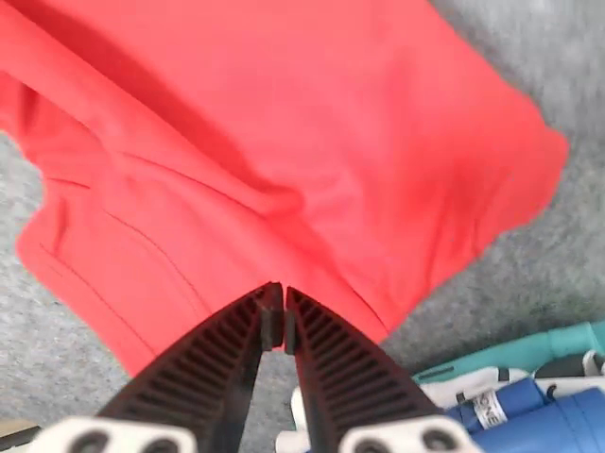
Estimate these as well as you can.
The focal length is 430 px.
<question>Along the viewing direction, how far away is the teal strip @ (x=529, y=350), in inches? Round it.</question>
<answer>Approximately 8 in.</answer>
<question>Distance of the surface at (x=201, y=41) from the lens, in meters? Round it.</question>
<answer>Around 0.16 m.</answer>
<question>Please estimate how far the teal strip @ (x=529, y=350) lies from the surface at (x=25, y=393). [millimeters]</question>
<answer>They're about 267 mm apart.</answer>
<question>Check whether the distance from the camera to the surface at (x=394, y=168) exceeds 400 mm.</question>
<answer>no</answer>
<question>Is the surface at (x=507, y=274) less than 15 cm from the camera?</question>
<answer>no</answer>
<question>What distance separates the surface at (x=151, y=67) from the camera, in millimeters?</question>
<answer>167 mm or so.</answer>
